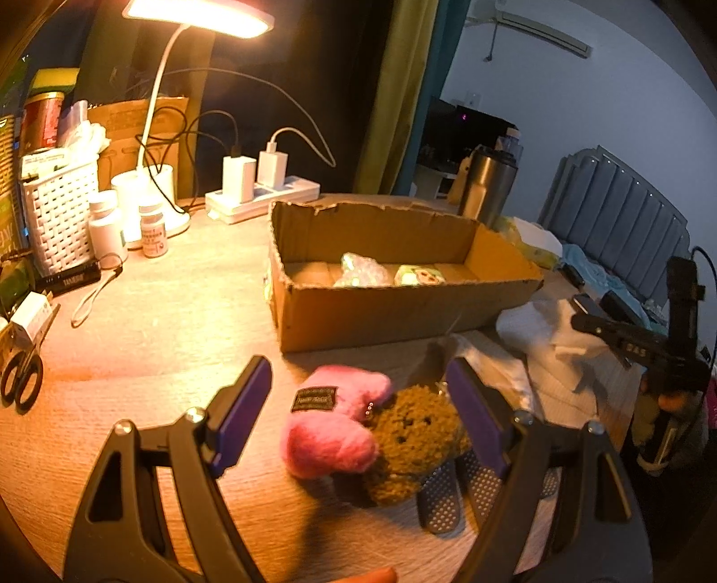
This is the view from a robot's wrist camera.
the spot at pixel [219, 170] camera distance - 51 centimeters
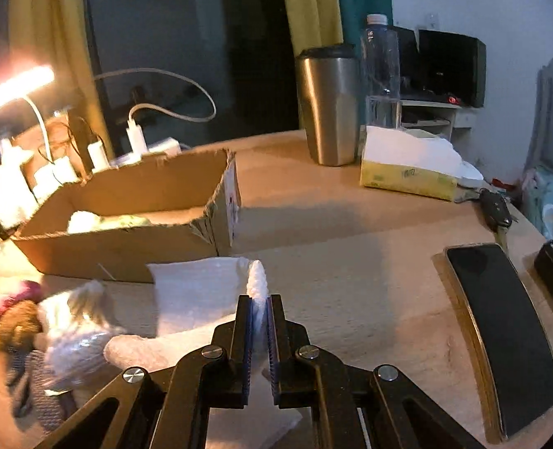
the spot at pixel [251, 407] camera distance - 11 centimeters
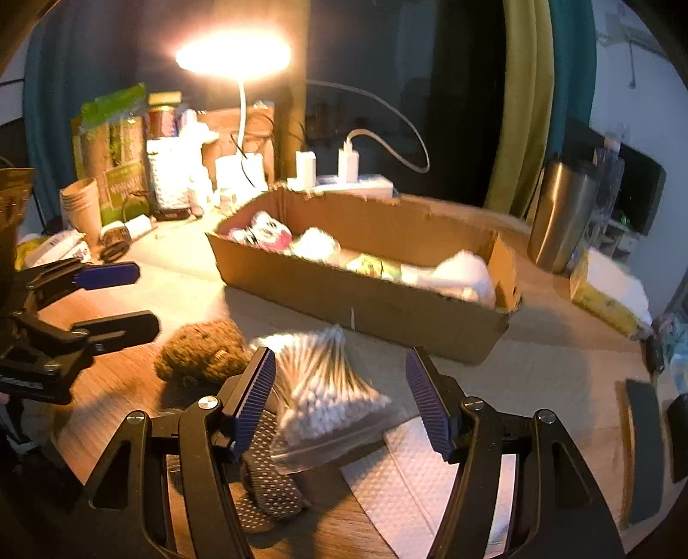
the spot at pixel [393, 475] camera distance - 12 centimeters
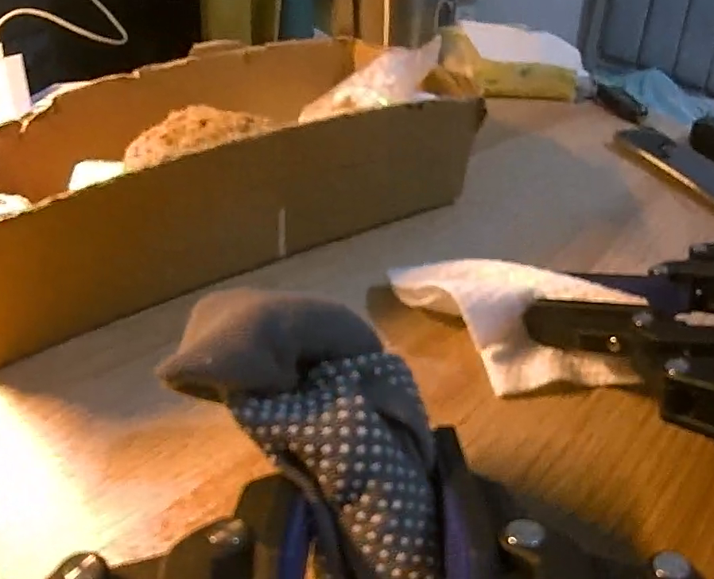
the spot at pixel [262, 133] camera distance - 17 centimeters
